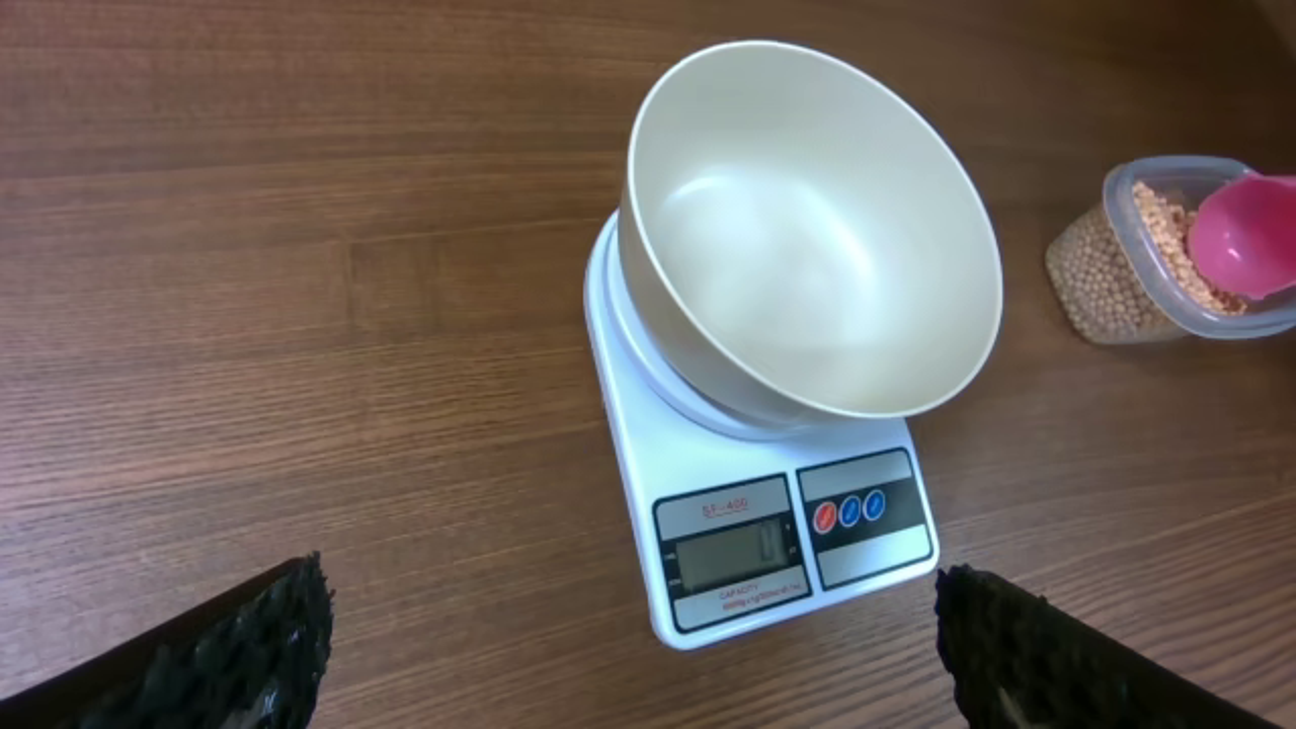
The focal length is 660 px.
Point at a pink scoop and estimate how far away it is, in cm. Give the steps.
Position in the image: (1246, 233)
Edges: (1240, 177), (1240, 296)
Size in pixels = 296 − 177 = 119 px
Physical size ≈ 7.1 cm
Depth = focal length × physical size / size in pixels = 660 × 7.1 / 119 = 39.4 cm
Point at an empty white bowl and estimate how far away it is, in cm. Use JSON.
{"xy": [813, 266], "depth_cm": 32.8}
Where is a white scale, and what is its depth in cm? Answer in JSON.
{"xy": [780, 543], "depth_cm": 28.9}
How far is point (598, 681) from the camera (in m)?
0.263
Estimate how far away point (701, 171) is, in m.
0.312
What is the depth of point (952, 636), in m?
0.098
